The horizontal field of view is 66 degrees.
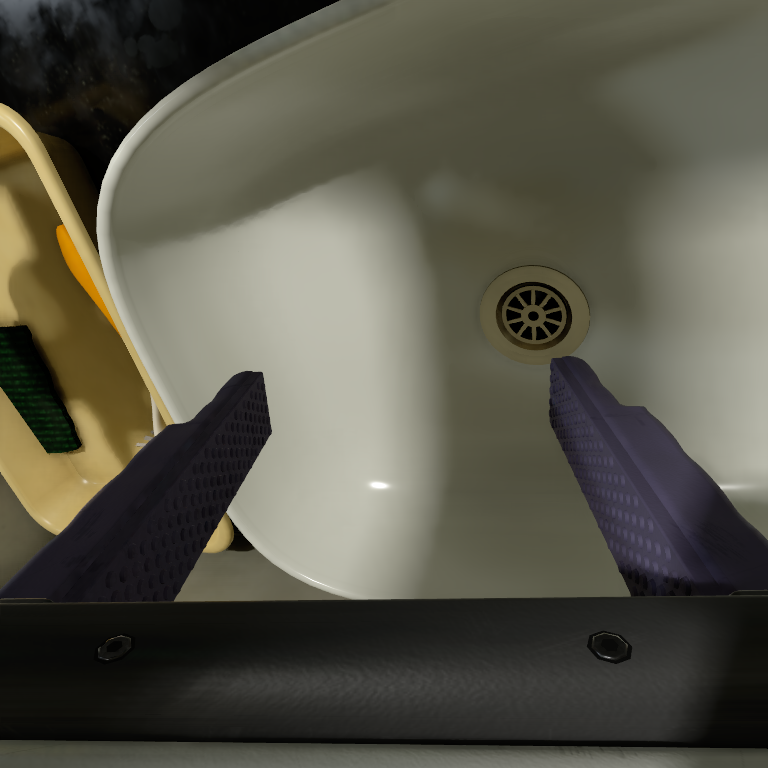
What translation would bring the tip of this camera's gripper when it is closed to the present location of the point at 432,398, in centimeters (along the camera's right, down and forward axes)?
(2.9, 0.7, 24.0)

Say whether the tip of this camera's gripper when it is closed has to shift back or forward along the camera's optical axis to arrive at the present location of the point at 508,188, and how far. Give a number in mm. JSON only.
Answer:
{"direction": "forward", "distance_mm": 141}

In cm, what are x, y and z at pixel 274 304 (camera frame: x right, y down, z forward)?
(-8.1, -5.9, 43.9)

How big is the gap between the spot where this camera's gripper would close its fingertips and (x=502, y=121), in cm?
19.8

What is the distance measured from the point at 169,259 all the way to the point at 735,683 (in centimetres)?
38.9

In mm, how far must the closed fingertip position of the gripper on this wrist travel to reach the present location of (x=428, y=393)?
241

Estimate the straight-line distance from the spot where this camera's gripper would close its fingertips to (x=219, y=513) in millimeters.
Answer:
77

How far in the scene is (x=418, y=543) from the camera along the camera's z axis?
45.5 centimetres

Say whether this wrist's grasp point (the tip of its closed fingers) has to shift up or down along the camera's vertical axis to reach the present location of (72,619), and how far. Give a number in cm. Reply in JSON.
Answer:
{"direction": "down", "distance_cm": 2.7}

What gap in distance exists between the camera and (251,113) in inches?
12.68

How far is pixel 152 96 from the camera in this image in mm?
429

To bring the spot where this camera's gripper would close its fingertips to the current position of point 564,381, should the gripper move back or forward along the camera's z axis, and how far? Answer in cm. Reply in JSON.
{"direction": "back", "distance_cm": 2.8}

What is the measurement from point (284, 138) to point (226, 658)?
0.338 m

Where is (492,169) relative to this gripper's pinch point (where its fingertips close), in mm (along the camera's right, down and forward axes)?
(55, -129, 138)

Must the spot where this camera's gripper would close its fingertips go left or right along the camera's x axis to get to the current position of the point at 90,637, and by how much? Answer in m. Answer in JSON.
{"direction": "left", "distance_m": 0.044}

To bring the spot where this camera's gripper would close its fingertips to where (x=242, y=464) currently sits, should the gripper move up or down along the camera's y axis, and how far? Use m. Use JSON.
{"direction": "down", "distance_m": 0.020}

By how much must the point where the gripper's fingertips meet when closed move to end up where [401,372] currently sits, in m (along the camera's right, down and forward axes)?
(0.005, -0.013, 0.238)

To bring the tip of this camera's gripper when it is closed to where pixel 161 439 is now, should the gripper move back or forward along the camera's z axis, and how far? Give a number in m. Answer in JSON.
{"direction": "back", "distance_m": 0.051}

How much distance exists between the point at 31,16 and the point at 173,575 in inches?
18.88

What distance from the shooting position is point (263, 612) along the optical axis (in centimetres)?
7.6
